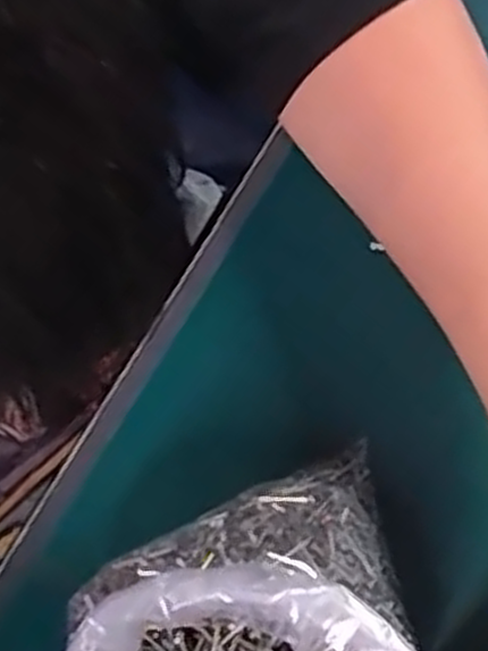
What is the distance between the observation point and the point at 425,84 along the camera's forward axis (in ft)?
0.985

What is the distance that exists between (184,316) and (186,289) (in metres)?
0.011

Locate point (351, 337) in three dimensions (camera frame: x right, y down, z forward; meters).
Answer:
(0.043, 0.005, 0.354)

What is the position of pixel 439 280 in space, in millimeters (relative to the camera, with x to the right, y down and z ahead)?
(66, -15, 294)

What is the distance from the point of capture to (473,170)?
0.292 meters

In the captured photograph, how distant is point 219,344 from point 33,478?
0.098 metres

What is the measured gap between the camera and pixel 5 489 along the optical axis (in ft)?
1.225

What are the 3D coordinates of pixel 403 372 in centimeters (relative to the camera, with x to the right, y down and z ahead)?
(6.3, 1.8, 34.8)

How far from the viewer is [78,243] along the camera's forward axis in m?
0.264

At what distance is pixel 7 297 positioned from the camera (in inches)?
9.97

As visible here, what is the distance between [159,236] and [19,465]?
0.130 meters

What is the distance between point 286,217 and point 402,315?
0.062 meters

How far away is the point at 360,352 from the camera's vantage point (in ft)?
1.155

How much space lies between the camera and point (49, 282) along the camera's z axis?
26.2cm

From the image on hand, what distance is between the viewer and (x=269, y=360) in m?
0.353

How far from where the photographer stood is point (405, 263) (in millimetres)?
309
